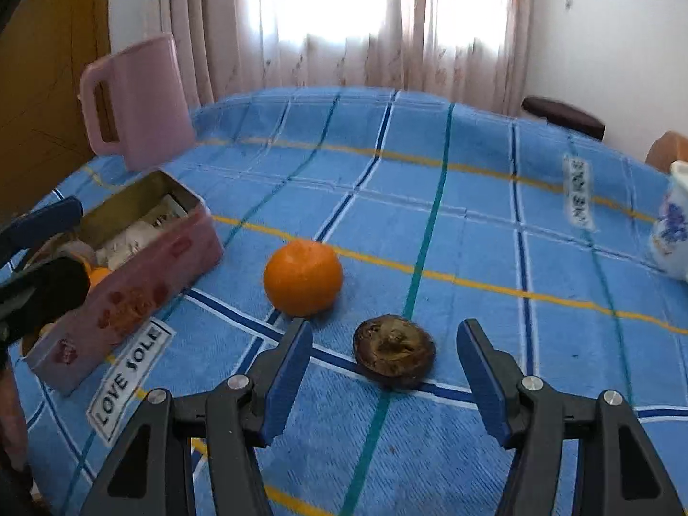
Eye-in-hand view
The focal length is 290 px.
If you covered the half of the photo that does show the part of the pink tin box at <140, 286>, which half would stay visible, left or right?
right
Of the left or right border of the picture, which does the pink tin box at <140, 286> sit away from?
right
